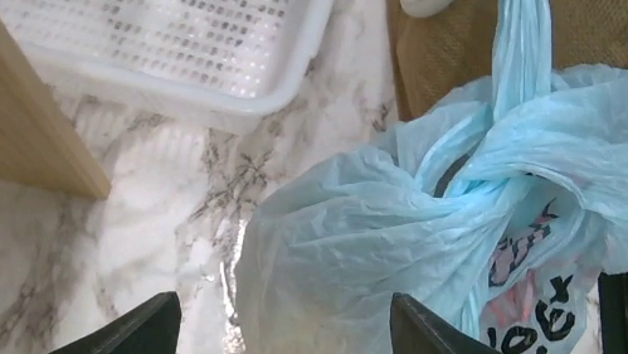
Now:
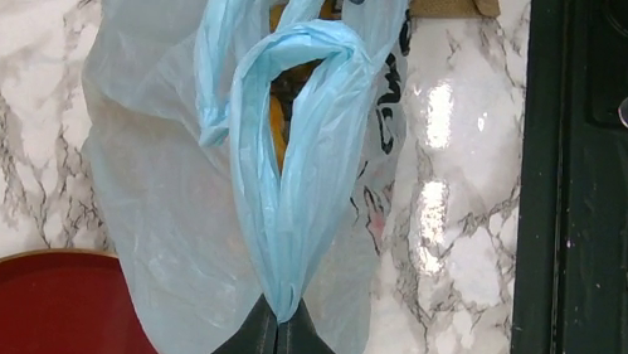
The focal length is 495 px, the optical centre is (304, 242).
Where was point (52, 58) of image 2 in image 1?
[164, 270]
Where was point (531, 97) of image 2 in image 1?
[603, 311]
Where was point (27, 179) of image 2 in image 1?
out of view
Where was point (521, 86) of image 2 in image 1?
[594, 301]
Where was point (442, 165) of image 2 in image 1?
out of view
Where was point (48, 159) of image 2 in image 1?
out of view
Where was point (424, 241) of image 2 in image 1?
out of view
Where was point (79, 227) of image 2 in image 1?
out of view
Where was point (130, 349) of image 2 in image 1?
out of view
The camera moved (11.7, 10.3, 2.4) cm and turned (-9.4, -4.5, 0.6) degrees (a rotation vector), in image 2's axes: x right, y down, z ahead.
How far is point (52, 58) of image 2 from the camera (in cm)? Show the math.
In image 1: (164, 270)
Lens distortion: small
Corrected for the turn = (164, 270) rotated by (9.4, 4.5, -0.6) degrees = (205, 190)
Parallax in x = 205 - 52 = 153 px
Pixels from centre = 205 - 304 = -99 px
Depth = (focal length * move right - pixels from centre * move ahead) / parallax = (495 * 11.7 - (-99) * 2.4) / 153 = (5791.5 - (-237.6)) / 153 = 6029.1 / 153 = 39.4 cm
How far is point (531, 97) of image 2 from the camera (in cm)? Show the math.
In image 1: (603, 311)
Lens distortion: small
Corrected for the turn = (603, 311) rotated by (9.4, 4.5, -0.6) degrees = (656, 227)
Parallax in y = 227 - 97 = 130 px
Pixels from centre = 227 - 242 = -15 px
Depth = (focal length * move down - pixels from centre * move ahead) / parallax = (495 * 10.3 - (-15) * 2.4) / 130 = (5098.5 - (-36)) / 130 = 5134.5 / 130 = 39.5 cm
